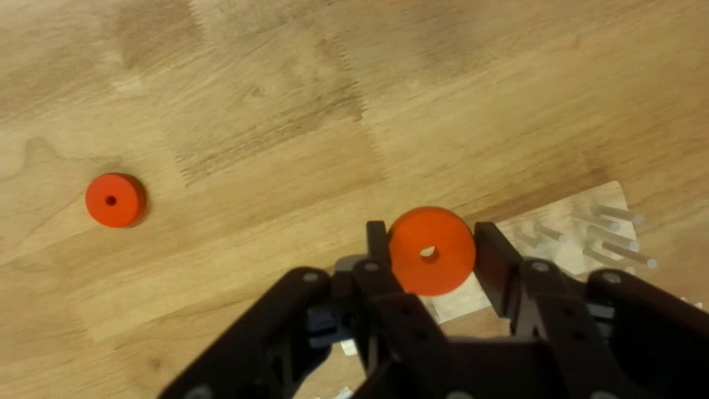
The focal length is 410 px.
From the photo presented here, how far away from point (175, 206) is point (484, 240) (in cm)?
21.6

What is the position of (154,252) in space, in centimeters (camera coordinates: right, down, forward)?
(-14.2, 3.6, 28.6)

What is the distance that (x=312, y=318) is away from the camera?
0.111 meters

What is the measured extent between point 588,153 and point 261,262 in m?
0.240

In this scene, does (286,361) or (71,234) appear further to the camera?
(71,234)

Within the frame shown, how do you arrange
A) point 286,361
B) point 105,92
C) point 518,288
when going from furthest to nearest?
point 105,92
point 518,288
point 286,361

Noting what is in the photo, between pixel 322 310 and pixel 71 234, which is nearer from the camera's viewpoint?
pixel 322 310

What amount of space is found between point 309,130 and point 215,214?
0.088m

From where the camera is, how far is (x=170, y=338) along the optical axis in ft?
0.961

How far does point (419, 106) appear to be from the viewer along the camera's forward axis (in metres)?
0.276

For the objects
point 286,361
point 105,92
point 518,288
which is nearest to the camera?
point 286,361

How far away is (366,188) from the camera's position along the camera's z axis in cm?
28.2

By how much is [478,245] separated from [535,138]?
152mm

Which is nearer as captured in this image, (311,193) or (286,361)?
(286,361)

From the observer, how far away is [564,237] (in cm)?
24.3

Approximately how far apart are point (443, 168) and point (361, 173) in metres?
0.056

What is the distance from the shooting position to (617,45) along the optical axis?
10.72 inches

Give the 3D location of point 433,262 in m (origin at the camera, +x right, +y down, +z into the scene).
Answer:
(0.031, 0.025, 0.164)

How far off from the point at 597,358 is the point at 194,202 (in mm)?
259

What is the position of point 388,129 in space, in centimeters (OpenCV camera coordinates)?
(2.2, -4.9, 27.8)

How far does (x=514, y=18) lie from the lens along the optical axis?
10.62 inches

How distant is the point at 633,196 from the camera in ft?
0.934

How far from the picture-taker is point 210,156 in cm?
27.8
